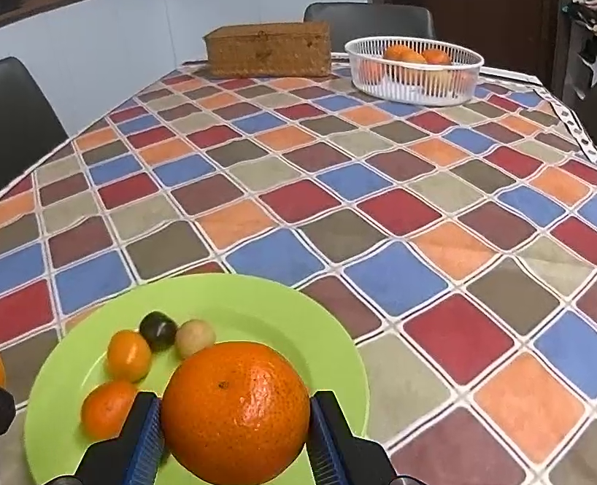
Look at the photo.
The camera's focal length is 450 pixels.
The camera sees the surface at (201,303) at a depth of 33.0 cm.
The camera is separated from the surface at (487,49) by 203.3 cm.
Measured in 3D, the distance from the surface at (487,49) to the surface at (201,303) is 226.6 cm.
